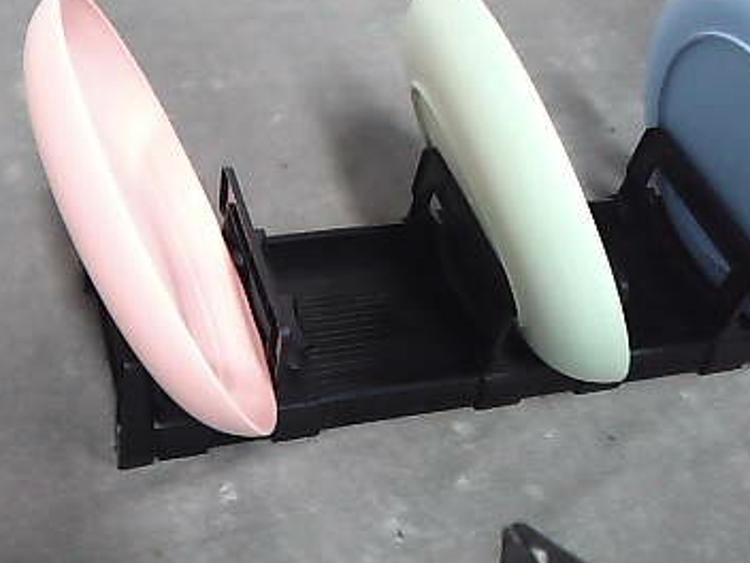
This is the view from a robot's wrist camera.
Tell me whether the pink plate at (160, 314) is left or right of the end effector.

Left.

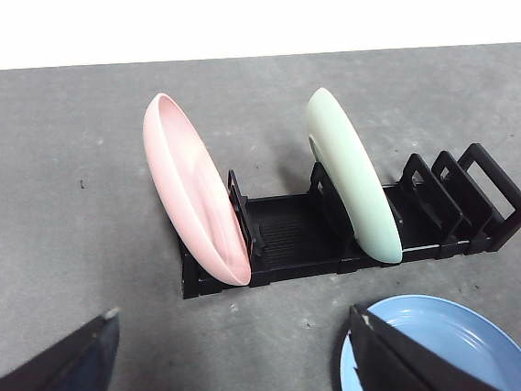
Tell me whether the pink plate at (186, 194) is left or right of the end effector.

Left.

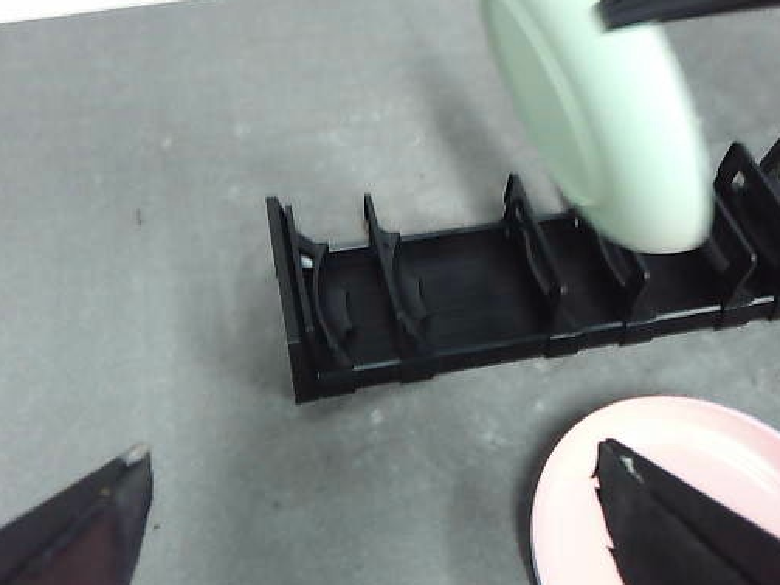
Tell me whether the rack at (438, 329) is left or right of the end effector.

Right.

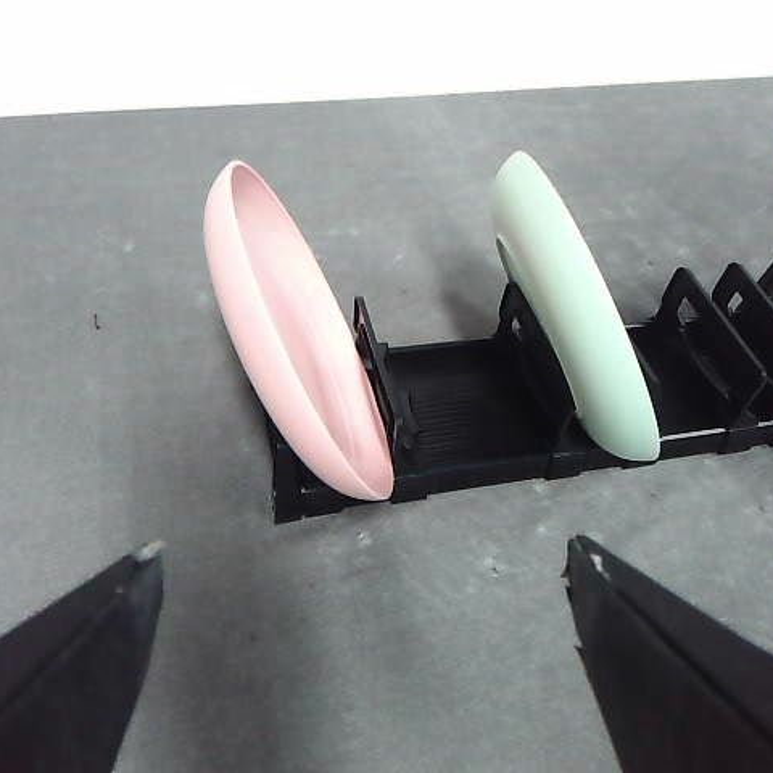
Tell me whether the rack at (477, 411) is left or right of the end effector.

Right.

